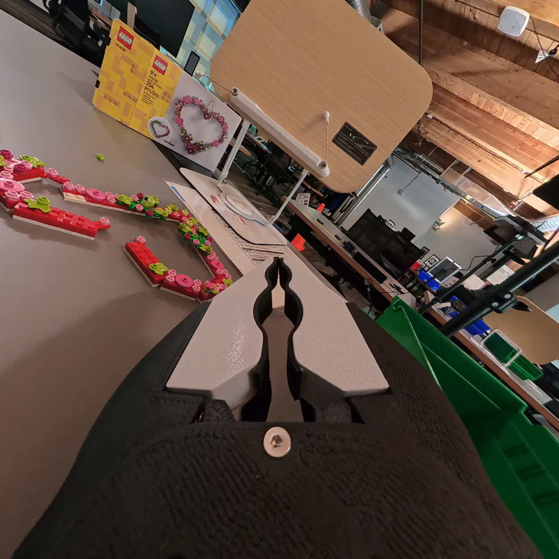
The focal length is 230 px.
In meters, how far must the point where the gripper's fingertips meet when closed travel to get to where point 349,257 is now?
1.447

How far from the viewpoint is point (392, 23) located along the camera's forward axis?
143.63 inches

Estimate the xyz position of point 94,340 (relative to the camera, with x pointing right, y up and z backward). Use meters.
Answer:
(-0.115, -0.038, -0.146)

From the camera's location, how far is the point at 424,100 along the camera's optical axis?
39.1 cm

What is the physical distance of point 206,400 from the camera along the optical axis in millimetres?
63

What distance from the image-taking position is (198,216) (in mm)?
359

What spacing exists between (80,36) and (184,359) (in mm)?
3965

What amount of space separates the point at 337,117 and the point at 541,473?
20.75 inches

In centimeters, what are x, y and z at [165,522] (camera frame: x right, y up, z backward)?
(-1.9, -4.1, -4.0)

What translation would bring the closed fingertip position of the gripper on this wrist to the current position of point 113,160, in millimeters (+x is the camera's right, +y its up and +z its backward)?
(-230, 151, -171)

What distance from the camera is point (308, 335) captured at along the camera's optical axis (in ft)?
0.265

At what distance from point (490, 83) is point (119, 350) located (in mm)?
5054

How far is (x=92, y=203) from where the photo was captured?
0.232m

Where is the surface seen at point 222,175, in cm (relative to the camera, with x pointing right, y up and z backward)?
(-12.1, 22.0, -49.5)

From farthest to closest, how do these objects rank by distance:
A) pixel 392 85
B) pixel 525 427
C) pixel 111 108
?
pixel 111 108
pixel 392 85
pixel 525 427

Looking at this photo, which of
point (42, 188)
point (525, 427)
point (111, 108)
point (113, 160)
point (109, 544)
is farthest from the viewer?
point (111, 108)

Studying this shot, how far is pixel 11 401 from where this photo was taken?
10.6 centimetres

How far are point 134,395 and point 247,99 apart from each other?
464 mm

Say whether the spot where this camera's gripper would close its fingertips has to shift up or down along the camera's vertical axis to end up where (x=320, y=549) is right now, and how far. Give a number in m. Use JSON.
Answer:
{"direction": "down", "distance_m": 0.057}

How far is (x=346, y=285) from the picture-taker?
3166 mm

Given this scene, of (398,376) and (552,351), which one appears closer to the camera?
(398,376)

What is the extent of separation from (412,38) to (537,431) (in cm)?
540.1

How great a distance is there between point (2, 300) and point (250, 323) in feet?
0.500

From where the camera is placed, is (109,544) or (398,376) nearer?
(109,544)

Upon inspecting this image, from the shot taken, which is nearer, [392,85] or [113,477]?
[113,477]

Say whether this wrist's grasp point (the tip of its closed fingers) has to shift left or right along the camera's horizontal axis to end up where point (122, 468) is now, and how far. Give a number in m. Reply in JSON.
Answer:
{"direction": "left", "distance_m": 0.031}

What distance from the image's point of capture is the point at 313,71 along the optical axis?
397 mm
